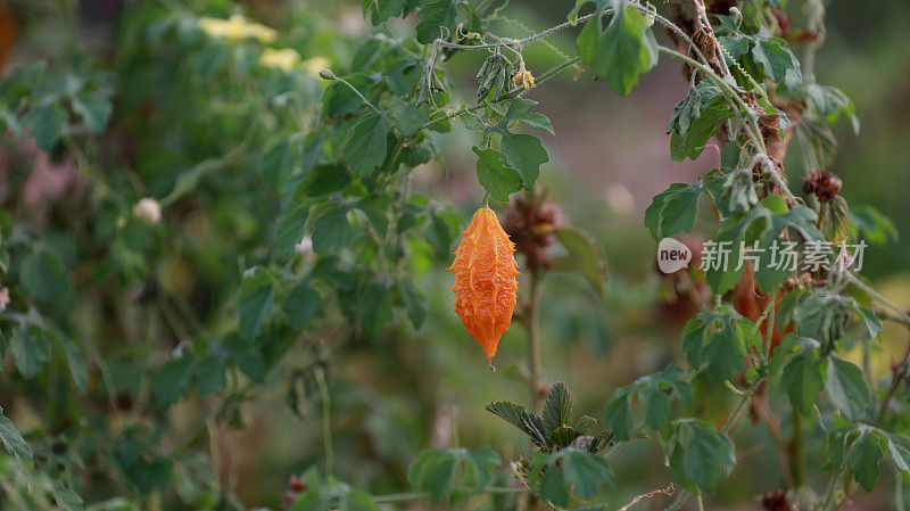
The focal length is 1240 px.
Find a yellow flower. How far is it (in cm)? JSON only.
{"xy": [236, 29], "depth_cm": 78.8}
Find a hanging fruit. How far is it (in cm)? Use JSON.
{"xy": [485, 280], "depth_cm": 55.5}
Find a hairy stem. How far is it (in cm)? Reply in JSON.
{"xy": [534, 338], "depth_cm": 73.0}
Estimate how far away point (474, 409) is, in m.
1.023
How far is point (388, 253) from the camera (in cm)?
68.1
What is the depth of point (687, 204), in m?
0.560
